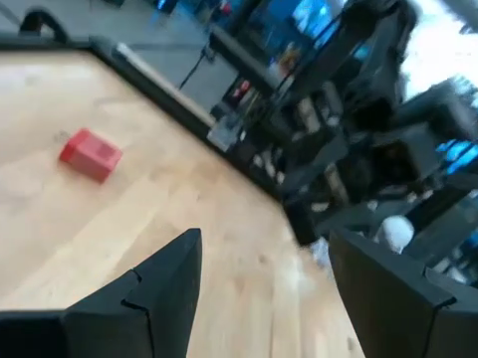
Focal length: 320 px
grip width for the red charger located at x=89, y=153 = 6 centimetres.
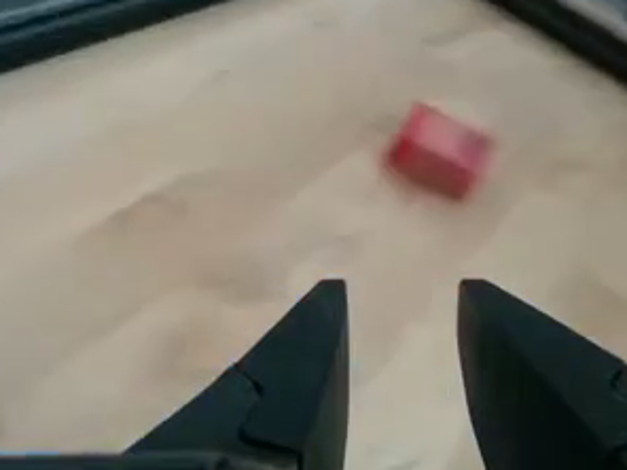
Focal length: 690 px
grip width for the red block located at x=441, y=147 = 5 centimetres.
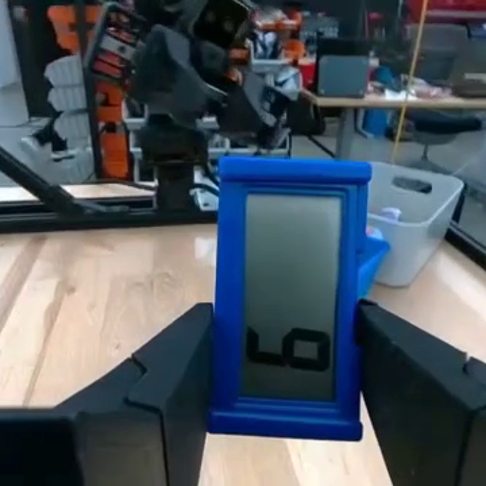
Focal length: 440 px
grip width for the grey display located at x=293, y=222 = 2 centimetres.
